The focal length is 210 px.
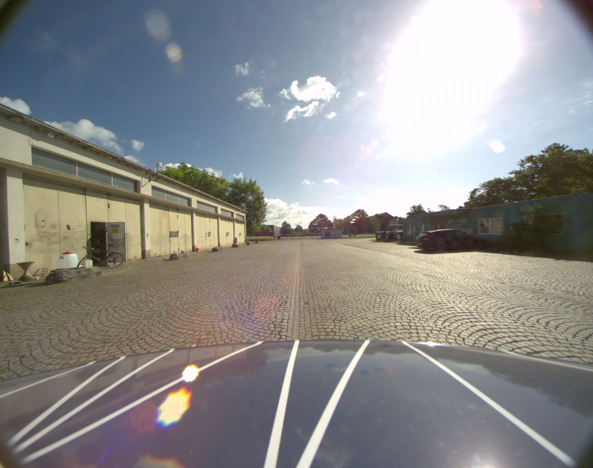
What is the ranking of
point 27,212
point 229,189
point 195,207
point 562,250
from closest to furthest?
point 27,212 → point 562,250 → point 195,207 → point 229,189

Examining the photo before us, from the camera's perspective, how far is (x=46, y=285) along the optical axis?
616 cm

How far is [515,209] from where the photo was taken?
1306 cm

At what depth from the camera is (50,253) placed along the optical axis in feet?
26.6

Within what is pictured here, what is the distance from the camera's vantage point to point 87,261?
873 cm

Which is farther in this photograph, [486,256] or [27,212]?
[486,256]

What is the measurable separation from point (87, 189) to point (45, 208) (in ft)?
5.95

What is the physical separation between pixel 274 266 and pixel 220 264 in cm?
310

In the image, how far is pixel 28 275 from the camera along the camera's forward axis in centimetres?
721

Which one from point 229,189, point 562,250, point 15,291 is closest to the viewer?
point 15,291

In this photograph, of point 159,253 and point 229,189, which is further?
point 229,189

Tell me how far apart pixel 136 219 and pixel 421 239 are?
18549 mm

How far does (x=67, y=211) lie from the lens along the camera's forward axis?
8744 millimetres

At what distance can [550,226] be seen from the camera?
12.1m

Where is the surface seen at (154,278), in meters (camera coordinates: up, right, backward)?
(-1.59, -5.45, -7.90)

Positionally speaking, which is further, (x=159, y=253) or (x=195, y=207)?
(x=195, y=207)

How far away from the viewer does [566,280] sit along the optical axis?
245 inches

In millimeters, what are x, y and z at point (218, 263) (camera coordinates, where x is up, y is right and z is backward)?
(-1524, -4438, -11703)

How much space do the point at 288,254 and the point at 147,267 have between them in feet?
29.7

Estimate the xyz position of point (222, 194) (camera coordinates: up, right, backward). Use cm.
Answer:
(743, -1319, -3666)

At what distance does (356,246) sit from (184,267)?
17848 millimetres

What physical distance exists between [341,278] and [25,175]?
11.7 metres

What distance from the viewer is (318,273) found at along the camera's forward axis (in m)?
8.63
